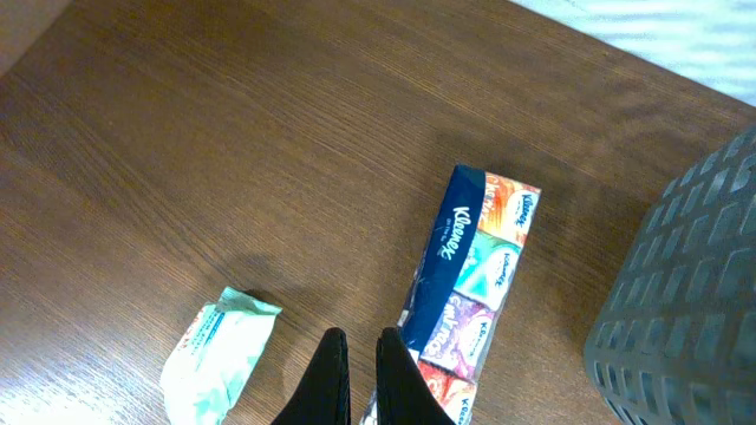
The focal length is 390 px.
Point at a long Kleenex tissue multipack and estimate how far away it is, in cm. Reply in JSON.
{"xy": [481, 226], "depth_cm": 30.3}
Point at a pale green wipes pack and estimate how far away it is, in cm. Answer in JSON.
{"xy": [216, 353], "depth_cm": 30.0}
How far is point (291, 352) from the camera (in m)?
0.340
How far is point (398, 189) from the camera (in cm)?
37.4
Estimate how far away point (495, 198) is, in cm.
30.8
